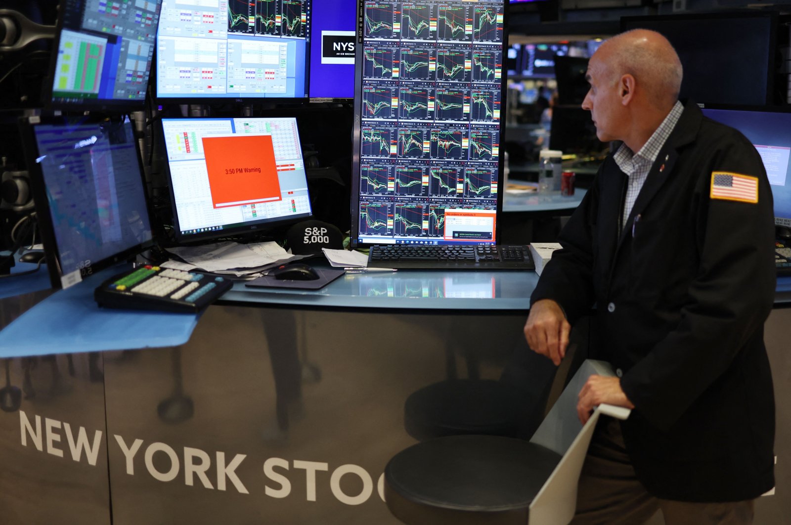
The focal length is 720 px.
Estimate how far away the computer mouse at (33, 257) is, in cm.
227.9
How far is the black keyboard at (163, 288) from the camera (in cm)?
179.8
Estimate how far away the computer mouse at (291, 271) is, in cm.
205.5
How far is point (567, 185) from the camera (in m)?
4.389
